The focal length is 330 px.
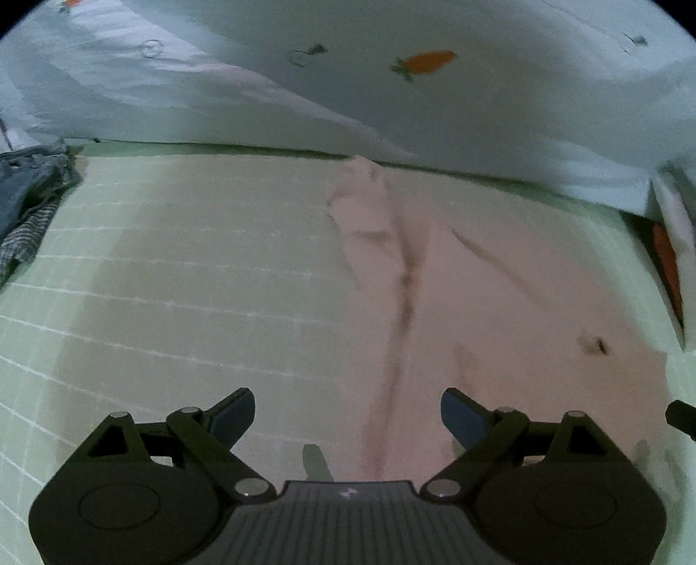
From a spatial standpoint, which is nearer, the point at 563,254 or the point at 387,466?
the point at 387,466

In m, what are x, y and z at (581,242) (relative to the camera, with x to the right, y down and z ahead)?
(0.329, -0.104, 0.369)

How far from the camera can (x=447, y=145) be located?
0.366 meters

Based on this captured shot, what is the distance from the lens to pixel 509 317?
0.275m

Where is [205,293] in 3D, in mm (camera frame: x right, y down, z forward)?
(-126, -19, 260)

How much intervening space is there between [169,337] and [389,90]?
1.126 feet

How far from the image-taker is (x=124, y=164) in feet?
1.216

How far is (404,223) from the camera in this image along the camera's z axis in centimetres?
31.9

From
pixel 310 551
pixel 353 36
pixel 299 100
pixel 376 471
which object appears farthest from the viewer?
pixel 299 100

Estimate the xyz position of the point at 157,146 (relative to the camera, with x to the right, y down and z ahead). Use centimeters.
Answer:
(-30.9, -27.1, 39.8)

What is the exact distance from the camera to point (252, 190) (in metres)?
0.342

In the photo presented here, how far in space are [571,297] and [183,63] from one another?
535 millimetres

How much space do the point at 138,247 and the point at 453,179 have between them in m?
0.396

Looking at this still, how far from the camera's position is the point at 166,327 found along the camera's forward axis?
0.781ft

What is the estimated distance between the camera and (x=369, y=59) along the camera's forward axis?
27.1cm

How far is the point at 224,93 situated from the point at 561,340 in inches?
18.50

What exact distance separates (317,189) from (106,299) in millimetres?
256

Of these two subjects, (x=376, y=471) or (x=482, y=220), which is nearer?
(x=376, y=471)

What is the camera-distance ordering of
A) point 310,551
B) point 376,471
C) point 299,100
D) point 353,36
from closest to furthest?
point 310,551, point 376,471, point 353,36, point 299,100

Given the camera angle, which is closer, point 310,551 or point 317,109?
point 310,551

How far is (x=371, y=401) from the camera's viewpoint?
0.736 feet

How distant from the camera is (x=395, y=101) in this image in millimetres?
317

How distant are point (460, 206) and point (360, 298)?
7.81 inches
